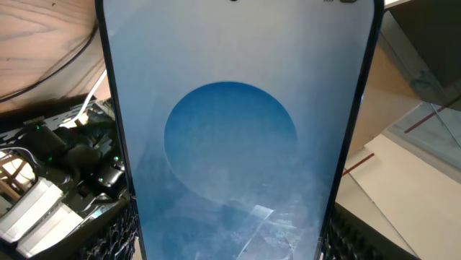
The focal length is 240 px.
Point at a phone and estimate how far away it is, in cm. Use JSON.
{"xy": [238, 73], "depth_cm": 7.0}
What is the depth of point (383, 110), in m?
0.873
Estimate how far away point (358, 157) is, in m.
3.048
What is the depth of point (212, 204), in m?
0.087
